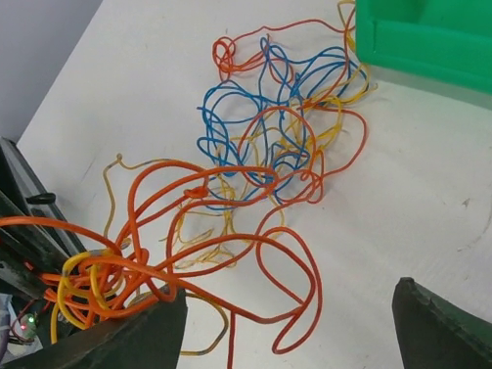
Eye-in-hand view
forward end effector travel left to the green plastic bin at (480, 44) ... 14.2 cm
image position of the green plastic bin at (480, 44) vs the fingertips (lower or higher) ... higher
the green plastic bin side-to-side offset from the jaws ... 10.6 cm to the right
